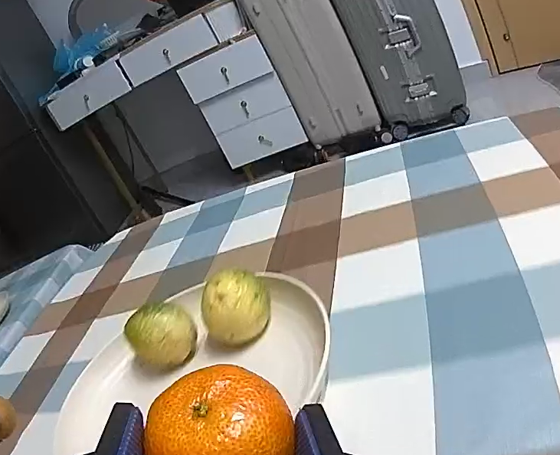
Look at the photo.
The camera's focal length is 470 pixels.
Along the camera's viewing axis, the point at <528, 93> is 68.5 inches out.
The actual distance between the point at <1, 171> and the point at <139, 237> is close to 74.1 inches.
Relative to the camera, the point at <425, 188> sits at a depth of 16.1 inches.
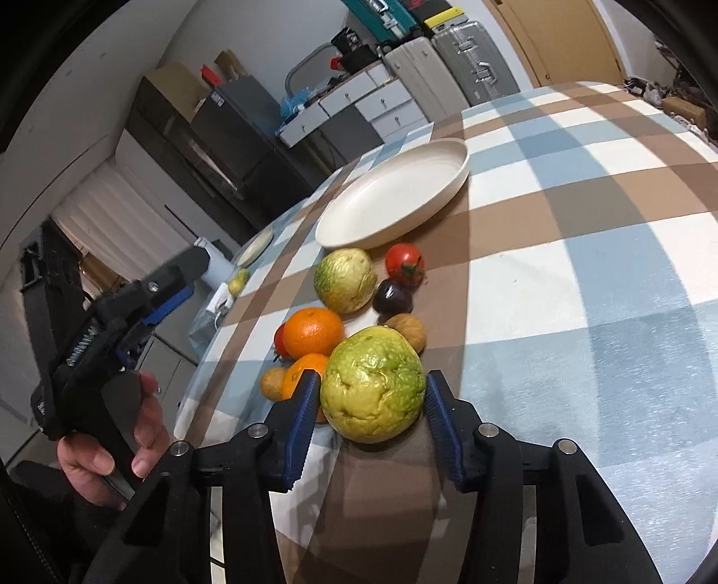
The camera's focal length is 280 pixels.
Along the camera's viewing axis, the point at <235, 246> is 114.5 inches out.
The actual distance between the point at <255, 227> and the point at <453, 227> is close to 110.2 inches.
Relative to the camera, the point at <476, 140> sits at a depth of 11.7 inches.
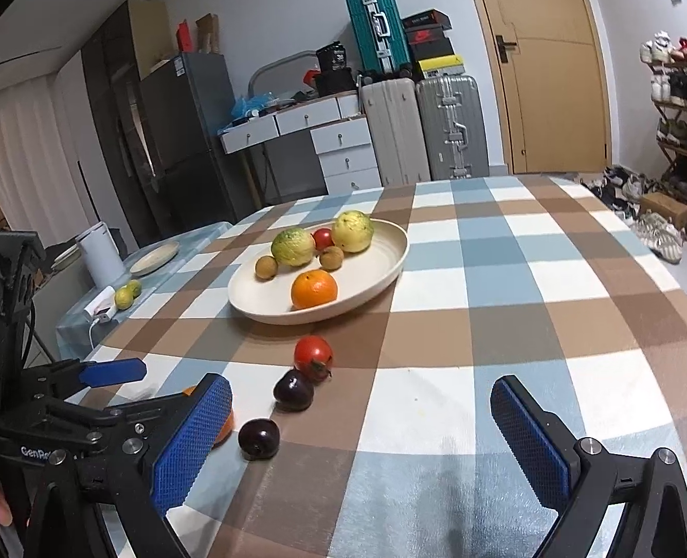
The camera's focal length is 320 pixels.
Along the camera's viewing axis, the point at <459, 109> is 57.8 inches out.
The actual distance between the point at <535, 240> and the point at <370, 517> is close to 12.4 inches.
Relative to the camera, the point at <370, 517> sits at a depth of 4.8 inches.
